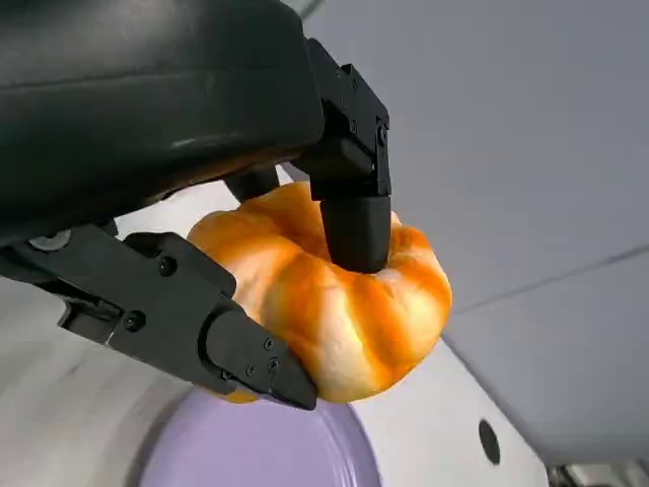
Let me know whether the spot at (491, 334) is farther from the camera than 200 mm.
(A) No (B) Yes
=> B
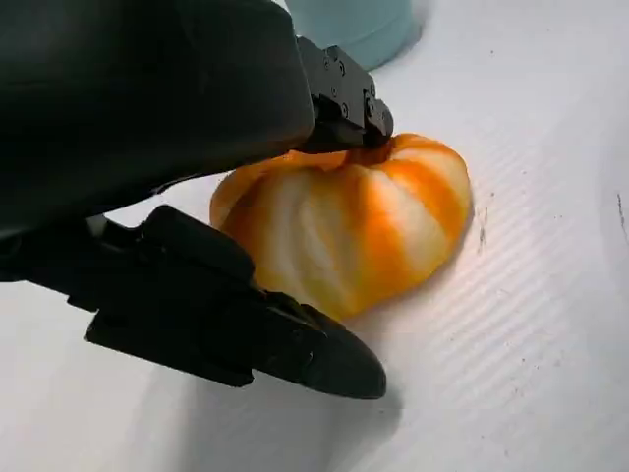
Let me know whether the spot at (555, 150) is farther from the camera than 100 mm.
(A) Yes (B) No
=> A
